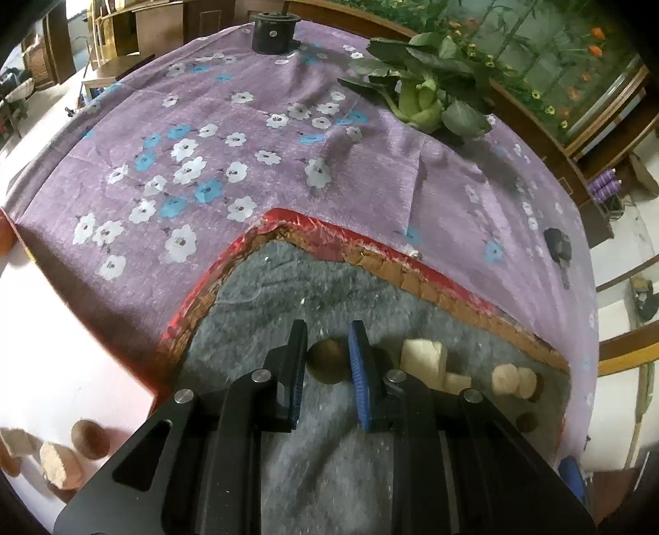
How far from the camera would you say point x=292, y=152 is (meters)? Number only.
0.186
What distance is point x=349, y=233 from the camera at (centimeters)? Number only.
15.9
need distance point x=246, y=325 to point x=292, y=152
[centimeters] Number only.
13.7
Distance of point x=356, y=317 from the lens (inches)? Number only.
5.7
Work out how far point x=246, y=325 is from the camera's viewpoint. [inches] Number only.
5.0
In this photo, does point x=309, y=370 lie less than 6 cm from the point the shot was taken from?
No
